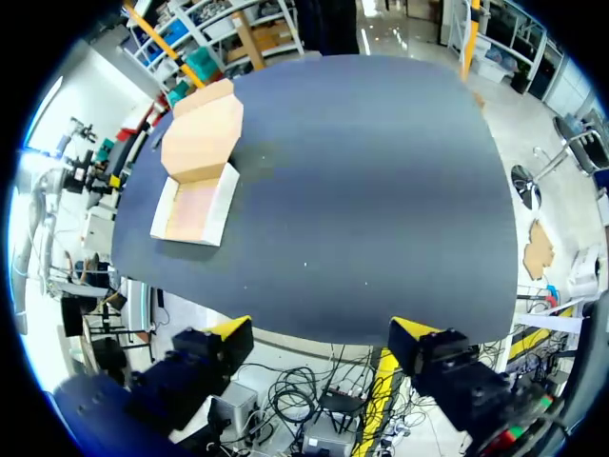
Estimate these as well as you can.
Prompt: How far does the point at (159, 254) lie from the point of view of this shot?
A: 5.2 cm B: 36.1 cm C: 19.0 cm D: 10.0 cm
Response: B

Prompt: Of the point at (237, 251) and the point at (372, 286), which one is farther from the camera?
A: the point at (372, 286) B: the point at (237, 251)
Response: B

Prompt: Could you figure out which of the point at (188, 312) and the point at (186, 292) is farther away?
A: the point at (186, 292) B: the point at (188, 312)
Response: B

